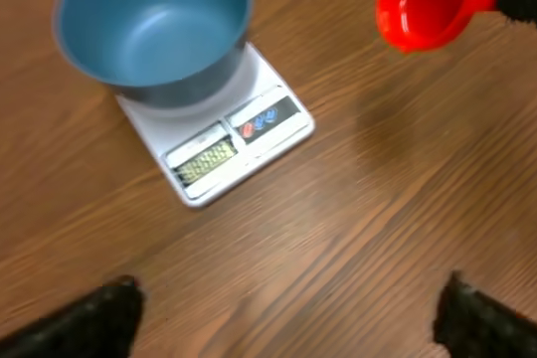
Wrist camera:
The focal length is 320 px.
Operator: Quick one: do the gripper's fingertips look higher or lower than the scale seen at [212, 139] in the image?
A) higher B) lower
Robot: B
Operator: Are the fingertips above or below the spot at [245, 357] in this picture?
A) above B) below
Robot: A
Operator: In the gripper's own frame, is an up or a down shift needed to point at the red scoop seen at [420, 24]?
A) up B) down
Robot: A
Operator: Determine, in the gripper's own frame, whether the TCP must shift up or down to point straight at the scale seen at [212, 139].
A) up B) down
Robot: B
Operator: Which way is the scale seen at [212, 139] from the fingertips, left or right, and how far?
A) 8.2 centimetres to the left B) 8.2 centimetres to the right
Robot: A
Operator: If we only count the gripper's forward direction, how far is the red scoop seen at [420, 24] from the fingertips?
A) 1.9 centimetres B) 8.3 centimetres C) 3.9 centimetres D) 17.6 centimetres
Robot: D
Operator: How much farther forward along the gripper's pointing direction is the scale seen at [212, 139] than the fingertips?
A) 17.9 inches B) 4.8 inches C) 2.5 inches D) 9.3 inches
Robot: D
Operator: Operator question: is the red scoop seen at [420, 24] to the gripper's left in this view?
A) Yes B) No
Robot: B
